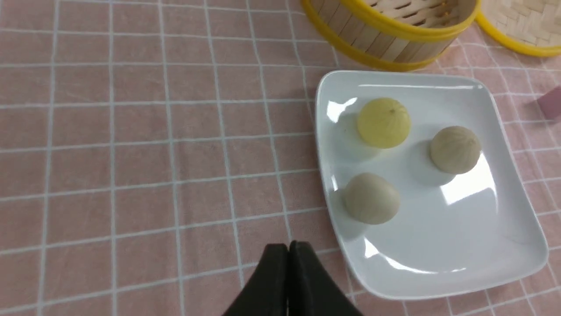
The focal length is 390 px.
(1) What's the camera depth reading for pixel (210, 206)?
Solution: Approximately 34.1 cm.
(2) How far is pixel (377, 264) from me, looking through this camera?
Solution: Approximately 36.5 cm.
(3) Identify the one closer to the camera: pixel (317, 144) or pixel (530, 191).
Solution: Pixel (317, 144).
(4) What depth does the camera see pixel (426, 174) at?
Solution: Approximately 42.8 cm.
(5) For this image, determine the depth of pixel (19, 57).
Solution: Approximately 34.0 cm.
(6) How far from the camera would you say pixel (432, 245) is?
Solution: Approximately 39.3 cm.
(7) Distance from pixel (432, 245) to pixel (317, 144)?
Solution: Approximately 15.3 cm.
